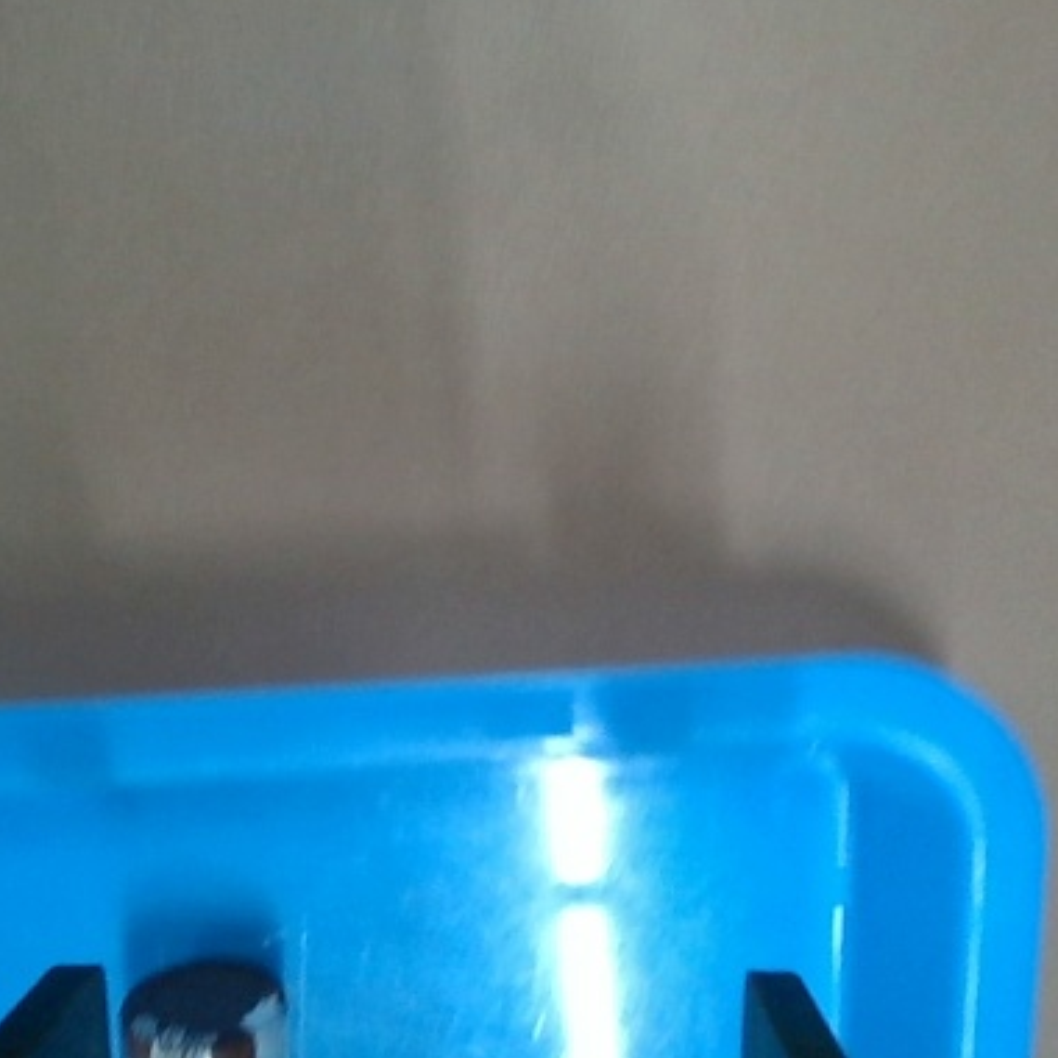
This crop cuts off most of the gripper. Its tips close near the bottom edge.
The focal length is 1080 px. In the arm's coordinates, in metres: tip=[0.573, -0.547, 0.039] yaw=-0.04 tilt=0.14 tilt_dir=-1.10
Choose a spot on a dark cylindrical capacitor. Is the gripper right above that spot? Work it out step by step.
Dark cylindrical capacitor: pixel (201, 1025)
Going straight down, the gripper lands at: (423, 892)
Gap right in the image ≈ -0.039 m
Gap up in the image ≈ -0.012 m
Image right, in the arm's axes = (cos(yaw), sin(yaw)) = (cos(-0.04), sin(-0.04)) = (0.999, -0.040)
Image up, in the arm's axes = (-sin(yaw), cos(yaw)) = (0.040, 0.999)
Move = gap right × image right + gap up × image up = -0.039 × (0.999, -0.040) + (-0.012) × (0.040, 0.999) = (-0.039, -0.010) m
New position = tip + move = (0.573, -0.547) + (-0.039, -0.010) = (0.534, -0.557) m
Length of the move = √((-0.039)² + (-0.010)²) = 0.040 m
Lined up (within 0.02 m)? 0.040 ≥ 0.02, so no
